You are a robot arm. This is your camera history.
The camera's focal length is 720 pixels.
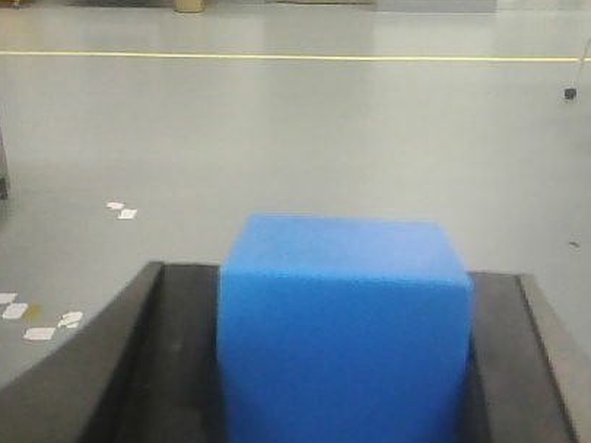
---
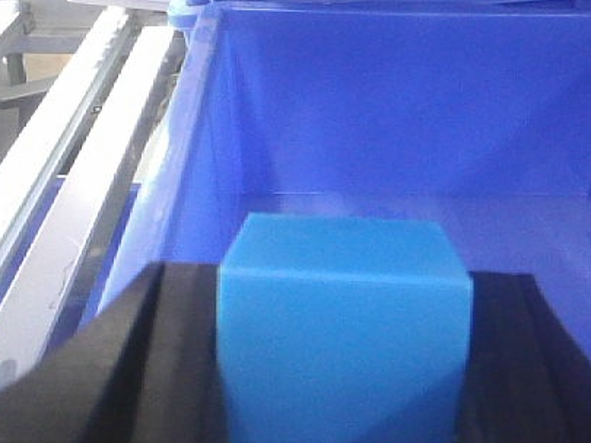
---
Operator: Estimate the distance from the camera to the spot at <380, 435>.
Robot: It's about 10 cm away.
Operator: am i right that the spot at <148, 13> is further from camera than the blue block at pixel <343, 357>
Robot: Yes.
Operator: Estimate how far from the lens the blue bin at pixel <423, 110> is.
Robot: The camera is 58 cm from the blue bin at pixel <423, 110>.
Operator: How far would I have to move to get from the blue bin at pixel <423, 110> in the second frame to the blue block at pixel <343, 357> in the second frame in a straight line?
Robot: Straight line: 50 cm.
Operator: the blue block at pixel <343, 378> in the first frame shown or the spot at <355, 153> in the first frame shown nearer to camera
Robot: I'd say the blue block at pixel <343, 378> in the first frame shown.
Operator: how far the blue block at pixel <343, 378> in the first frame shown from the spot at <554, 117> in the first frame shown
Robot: Best guess: 326 cm.
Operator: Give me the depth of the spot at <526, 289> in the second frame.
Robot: Approximately 11 cm.
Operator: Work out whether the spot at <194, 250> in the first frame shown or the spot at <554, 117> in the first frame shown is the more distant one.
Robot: It's the spot at <554, 117> in the first frame shown.
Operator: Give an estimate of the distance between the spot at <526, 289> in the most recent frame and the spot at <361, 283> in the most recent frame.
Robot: Looks like 3 cm.
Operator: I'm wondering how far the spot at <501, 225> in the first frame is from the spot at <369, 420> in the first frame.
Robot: About 222 cm apart.
